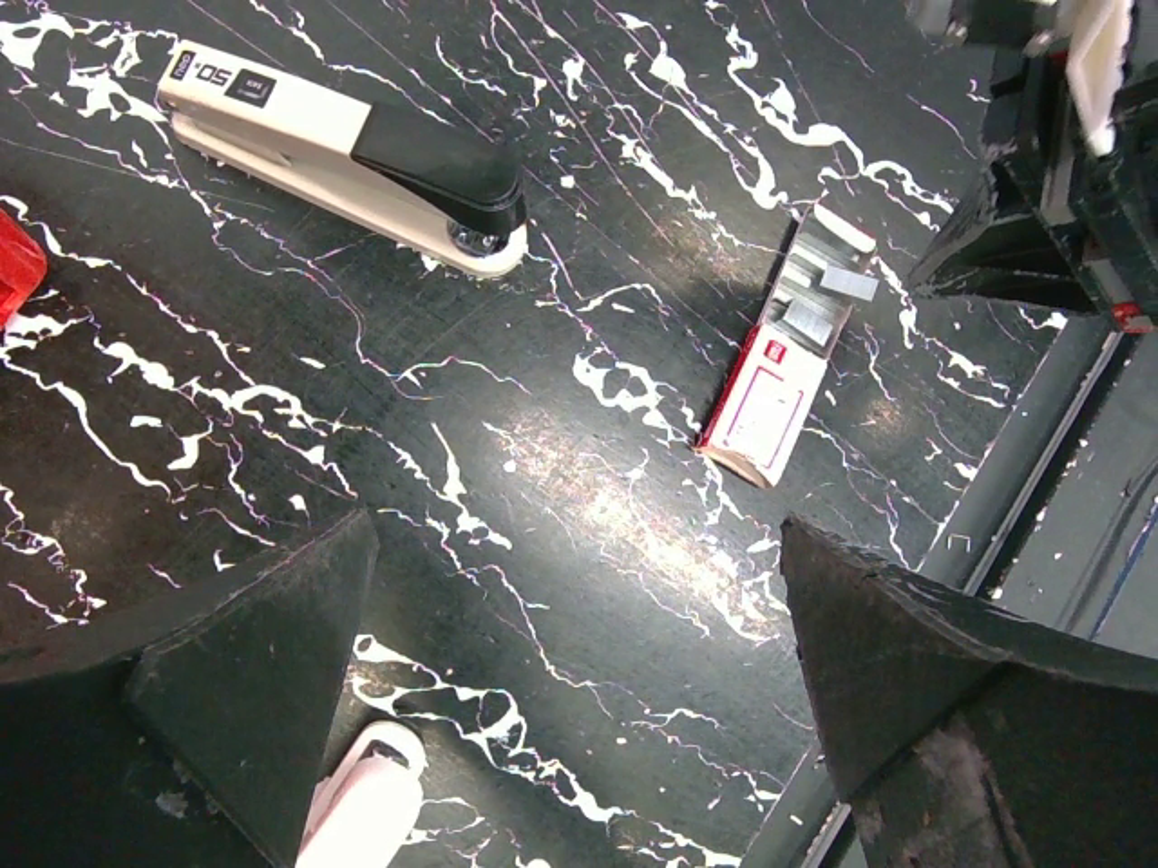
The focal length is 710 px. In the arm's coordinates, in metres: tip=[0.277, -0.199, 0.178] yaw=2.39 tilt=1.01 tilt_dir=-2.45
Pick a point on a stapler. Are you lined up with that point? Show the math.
Stapler: at (400, 172)
Going straight down, the gripper lands at: (497, 530)
Offset right in the picture ≈ -0.046 m
Offset up in the picture ≈ 0.131 m
Picture right, in the arm's axes = (cos(yaw), sin(yaw)) = (cos(2.39), sin(2.39)) = (-0.731, 0.683)
Picture up, in the arm's axes = (-sin(yaw), cos(yaw)) = (-0.683, -0.731)
Move = offset right × picture right + offset up × picture up = -0.046 × (-0.731, 0.683) + 0.131 × (-0.683, -0.731) = (-0.056, -0.127) m
Goal = tip + move = (0.277, -0.199) + (-0.056, -0.127) = (0.221, -0.326) m
Length of the move = √((-0.056)² + (-0.127)²) = 0.139 m
Lined up (within 0.02 m)? 0.139 ≥ 0.02, so no
